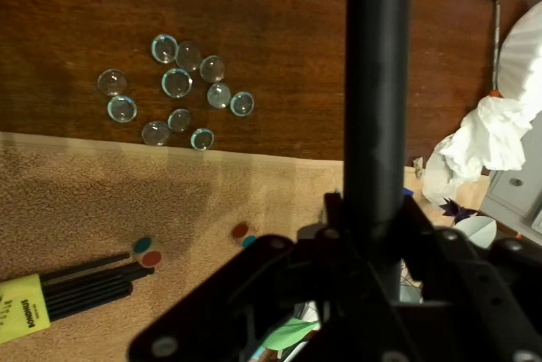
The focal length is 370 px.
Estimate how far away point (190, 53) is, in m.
0.268
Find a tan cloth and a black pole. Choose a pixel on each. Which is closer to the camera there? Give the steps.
Tan cloth: pixel (72, 196), depth ≈ 26.8 cm
Black pole: pixel (376, 10), depth ≈ 13.1 cm
Depths: 13.1 < 26.8
Closer: black pole
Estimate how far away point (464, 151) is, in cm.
50.3
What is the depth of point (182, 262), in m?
0.350
